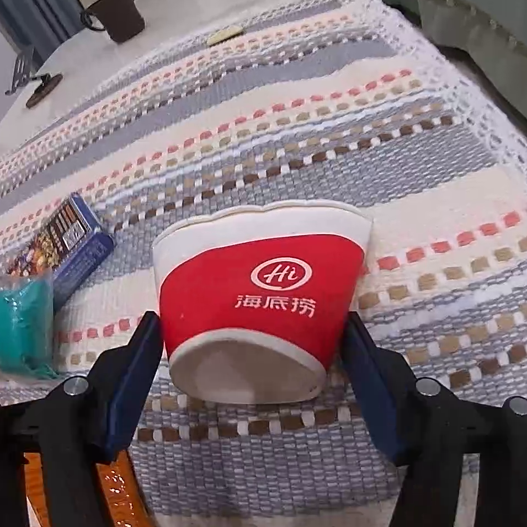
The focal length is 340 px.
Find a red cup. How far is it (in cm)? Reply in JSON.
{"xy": [256, 288], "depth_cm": 10.3}
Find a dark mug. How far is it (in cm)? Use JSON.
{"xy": [115, 9], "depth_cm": 43.9}
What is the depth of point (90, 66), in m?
0.47
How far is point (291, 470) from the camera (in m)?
0.10
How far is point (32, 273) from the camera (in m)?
0.19
